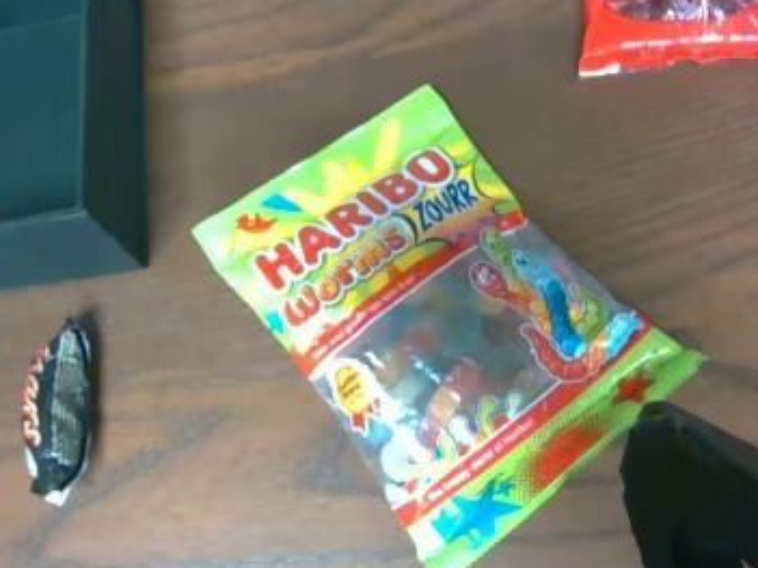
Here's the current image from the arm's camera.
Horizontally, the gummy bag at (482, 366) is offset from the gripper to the right.
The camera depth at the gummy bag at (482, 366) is 292 mm.
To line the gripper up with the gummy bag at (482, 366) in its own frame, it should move 83 mm to the right and 113 mm down.
